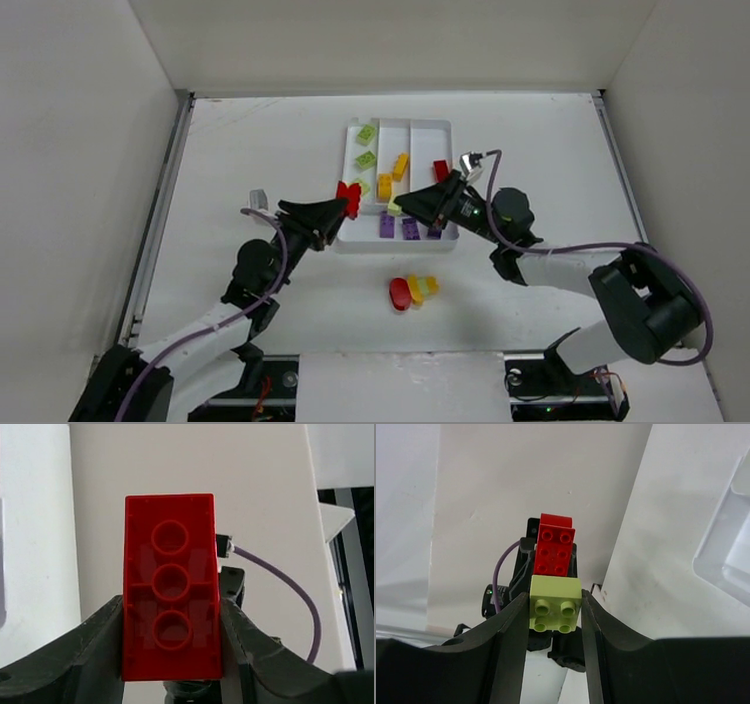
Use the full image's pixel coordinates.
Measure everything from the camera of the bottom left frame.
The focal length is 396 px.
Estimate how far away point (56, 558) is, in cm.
68.7
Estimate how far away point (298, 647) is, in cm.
84.2
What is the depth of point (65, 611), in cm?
70.9
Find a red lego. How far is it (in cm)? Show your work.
Position in the image: (170, 586)
Edge pixels: (169, 495), (172, 680)
Span in pixels = √((172 - 169)² + (680 - 495)²) = 185 px
Real span ≈ 6.4 cm
Depth = focal length · real span / span in pixels = 396 · 6.4 / 185 = 13.7 cm
